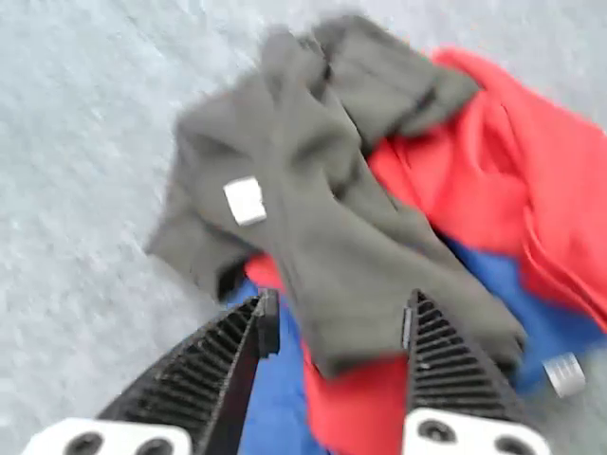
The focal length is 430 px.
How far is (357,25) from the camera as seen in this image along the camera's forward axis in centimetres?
23.7

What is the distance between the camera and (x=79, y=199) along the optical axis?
258 millimetres

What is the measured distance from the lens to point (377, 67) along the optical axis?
21.8 centimetres

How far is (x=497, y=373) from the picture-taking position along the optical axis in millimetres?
88

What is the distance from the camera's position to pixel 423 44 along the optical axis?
264mm

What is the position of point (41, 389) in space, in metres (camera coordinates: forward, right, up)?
(0.235, -0.137, -0.090)

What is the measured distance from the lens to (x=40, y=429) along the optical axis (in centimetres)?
23.1

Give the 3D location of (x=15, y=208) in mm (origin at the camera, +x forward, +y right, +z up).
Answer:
(260, -166, 9)

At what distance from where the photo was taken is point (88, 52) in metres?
0.280

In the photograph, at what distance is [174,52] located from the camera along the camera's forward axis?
0.906 ft

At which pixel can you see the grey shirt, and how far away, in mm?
[322,238], 166 mm

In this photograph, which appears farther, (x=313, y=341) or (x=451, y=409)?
(x=313, y=341)

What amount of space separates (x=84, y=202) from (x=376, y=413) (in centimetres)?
20.2

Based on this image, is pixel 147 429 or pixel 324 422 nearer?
pixel 147 429

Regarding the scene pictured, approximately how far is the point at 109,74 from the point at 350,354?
0.232 meters

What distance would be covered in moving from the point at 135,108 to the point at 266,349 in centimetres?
20.5

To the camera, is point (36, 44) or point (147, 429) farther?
point (36, 44)

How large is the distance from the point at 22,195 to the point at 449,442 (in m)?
0.273
